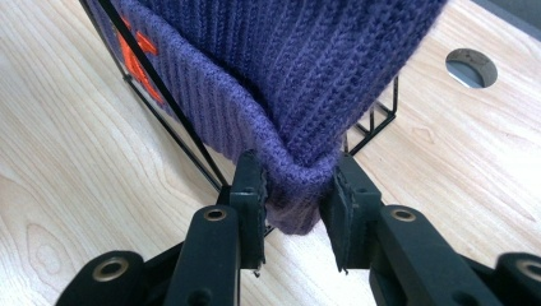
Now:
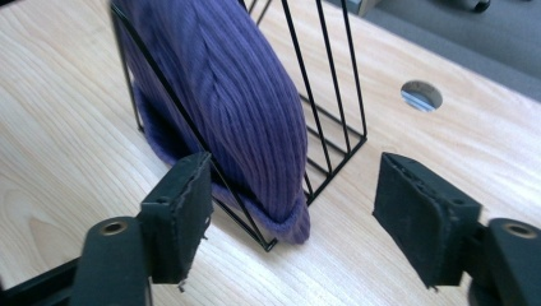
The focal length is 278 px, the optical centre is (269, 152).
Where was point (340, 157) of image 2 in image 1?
[359, 136]
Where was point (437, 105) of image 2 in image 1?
[487, 81]
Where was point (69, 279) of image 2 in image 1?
on the gripper
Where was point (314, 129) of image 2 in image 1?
hidden
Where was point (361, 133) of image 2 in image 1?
[390, 109]
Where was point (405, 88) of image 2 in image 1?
[450, 57]
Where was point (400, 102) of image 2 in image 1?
[443, 75]
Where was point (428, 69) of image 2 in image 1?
[484, 35]
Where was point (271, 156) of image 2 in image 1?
moved
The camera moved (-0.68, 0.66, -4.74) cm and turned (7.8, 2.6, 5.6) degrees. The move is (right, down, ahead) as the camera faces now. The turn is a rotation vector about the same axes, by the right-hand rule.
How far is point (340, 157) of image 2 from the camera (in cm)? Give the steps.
Match in image 1: (359, 136)
Lens distortion: small
With the camera's turn undone = (359, 136) rotated by (-7.8, -2.6, -5.6) degrees = (345, 166)
Disparity in y = 166 - 157 = 9 px, too small to triangulate
Estimated depth ≈ 28.7 cm
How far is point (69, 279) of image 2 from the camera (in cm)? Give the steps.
Match in image 1: it moves with the camera, so can't triangulate
Estimated depth ≈ 5.9 cm
